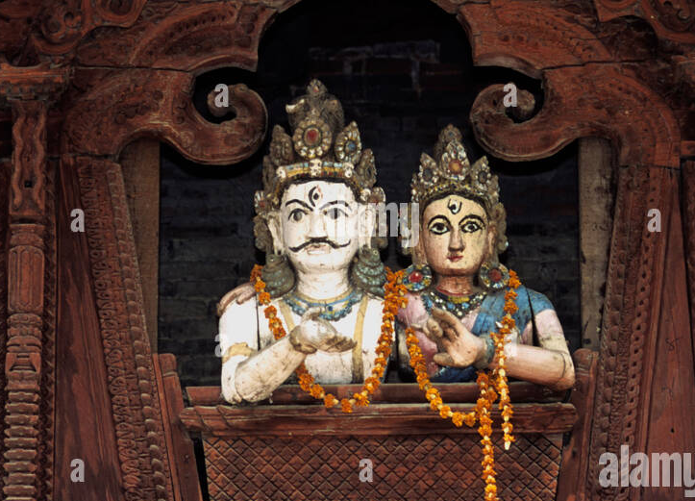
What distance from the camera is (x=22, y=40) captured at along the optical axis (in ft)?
25.1

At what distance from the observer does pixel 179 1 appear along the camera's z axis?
773cm

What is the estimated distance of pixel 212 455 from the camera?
24.3 ft

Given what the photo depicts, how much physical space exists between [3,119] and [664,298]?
2.64 m

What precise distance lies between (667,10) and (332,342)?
186 cm

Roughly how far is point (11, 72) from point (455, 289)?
1.90m

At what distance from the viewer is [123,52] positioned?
305 inches

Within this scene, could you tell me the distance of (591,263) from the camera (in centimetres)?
803

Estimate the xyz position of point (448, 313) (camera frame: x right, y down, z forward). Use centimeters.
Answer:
(38, 23, 734)

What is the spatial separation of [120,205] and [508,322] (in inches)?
62.1

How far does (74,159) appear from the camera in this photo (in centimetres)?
771

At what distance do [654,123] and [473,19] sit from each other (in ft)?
2.67

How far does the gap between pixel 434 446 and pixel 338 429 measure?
1.19 feet

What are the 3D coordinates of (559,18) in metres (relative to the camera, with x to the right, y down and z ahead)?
(0.83, -0.91, 7.74)

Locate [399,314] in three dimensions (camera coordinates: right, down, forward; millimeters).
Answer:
(200, 248, 7614)

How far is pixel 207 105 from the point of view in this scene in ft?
26.9

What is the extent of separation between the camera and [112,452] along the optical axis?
749 centimetres

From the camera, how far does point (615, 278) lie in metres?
7.61
